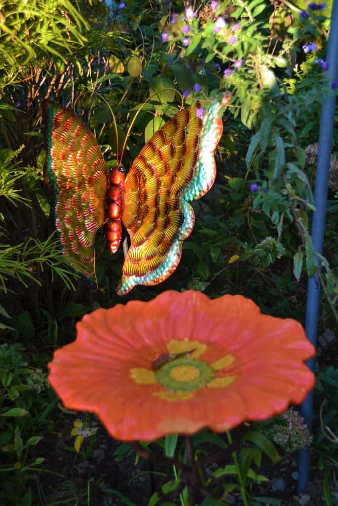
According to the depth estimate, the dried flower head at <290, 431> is 1.3 m from the camera.
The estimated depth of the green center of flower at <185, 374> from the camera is 1.0 m.
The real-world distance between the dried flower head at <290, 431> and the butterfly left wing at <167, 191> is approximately 0.4 m.
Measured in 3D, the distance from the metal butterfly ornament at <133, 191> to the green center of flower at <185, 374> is 0.5 m.
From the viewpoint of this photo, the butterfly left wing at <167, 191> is 1.3 m away.
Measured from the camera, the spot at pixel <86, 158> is 1.4 m away.
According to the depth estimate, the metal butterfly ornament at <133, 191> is 1.4 m from the camera.
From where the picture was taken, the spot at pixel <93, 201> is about 1.4 m away.
